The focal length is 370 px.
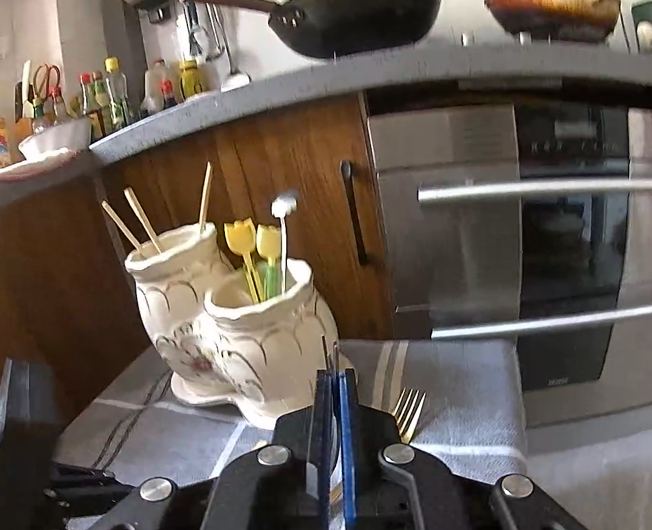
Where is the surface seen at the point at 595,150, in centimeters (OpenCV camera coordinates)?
(38.1, -17.1, 41.4)

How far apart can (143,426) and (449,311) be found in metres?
0.459

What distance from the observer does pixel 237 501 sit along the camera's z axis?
0.061 meters

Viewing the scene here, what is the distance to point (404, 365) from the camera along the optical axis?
1.053 ft

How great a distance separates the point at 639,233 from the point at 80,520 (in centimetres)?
78.5

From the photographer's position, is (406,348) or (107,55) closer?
(406,348)

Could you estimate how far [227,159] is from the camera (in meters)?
0.528

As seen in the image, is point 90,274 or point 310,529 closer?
point 310,529

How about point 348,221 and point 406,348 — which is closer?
point 406,348

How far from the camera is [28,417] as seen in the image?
0.335ft

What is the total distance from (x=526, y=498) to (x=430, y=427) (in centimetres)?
21.2

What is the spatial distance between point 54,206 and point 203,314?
43.1 centimetres

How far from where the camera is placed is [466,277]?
0.534 metres

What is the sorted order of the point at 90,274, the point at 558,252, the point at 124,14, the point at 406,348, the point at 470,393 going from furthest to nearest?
the point at 124,14 > the point at 90,274 > the point at 558,252 > the point at 406,348 > the point at 470,393

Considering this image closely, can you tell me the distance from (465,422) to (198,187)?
1.619ft

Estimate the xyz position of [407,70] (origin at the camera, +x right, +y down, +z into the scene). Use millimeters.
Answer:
(99, -241, 407)

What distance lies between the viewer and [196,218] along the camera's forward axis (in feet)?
1.895

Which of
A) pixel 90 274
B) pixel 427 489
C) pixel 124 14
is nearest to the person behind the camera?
pixel 427 489

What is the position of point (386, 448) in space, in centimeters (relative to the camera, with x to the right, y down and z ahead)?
(1.4, 4.3, 7.9)

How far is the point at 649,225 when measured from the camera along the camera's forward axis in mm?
427

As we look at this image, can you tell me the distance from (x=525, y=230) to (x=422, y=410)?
34.6 centimetres

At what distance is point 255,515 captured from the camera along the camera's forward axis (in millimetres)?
58

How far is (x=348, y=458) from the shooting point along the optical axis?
0.079 meters
